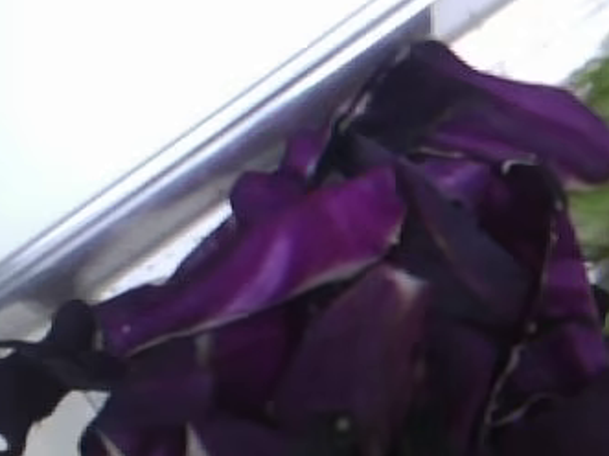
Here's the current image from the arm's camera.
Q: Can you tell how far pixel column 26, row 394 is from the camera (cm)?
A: 16.5 centimetres
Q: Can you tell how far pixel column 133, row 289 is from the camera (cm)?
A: 18.1 centimetres
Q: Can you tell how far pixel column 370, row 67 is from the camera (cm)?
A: 15.7 centimetres
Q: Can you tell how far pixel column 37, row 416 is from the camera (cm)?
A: 16.6 centimetres
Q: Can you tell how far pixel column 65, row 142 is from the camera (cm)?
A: 18.5 centimetres
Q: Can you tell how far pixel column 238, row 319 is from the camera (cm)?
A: 16.0 centimetres
